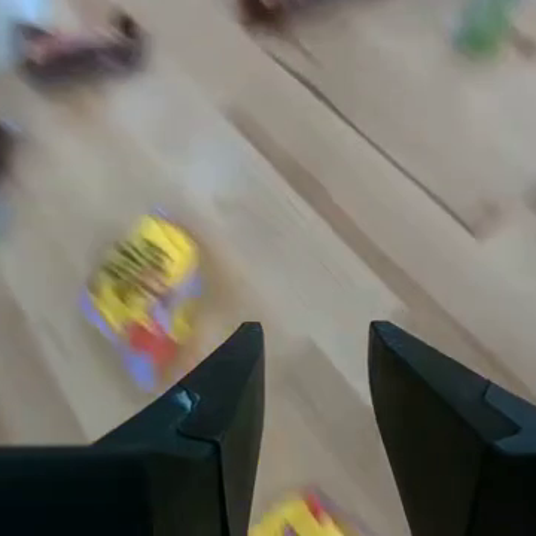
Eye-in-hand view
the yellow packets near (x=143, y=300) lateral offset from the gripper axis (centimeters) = left by 8.3
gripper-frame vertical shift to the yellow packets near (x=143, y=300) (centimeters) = down by 5.0
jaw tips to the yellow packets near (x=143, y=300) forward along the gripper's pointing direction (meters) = 0.134
